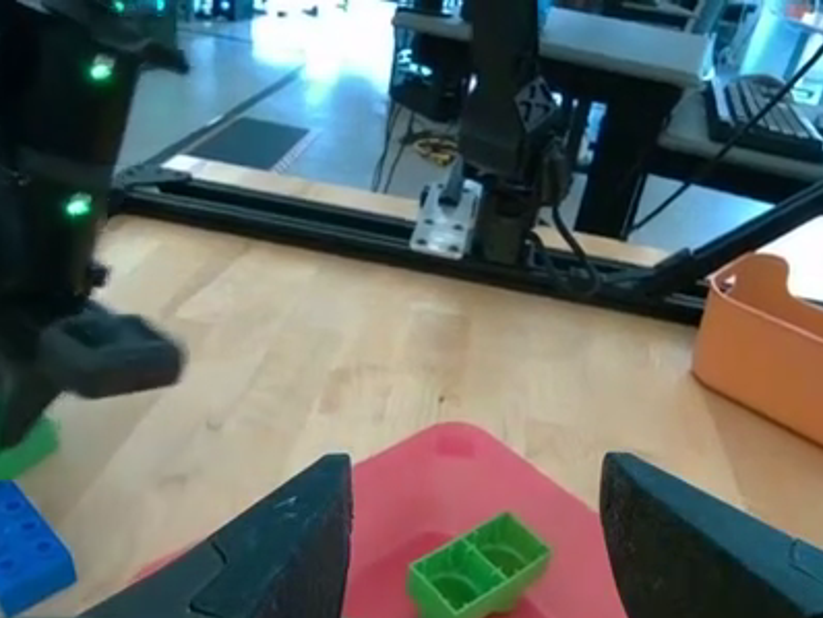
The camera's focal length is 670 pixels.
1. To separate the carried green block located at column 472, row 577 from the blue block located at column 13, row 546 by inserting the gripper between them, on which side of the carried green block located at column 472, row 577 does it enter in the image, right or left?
left
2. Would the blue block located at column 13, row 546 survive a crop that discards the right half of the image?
yes
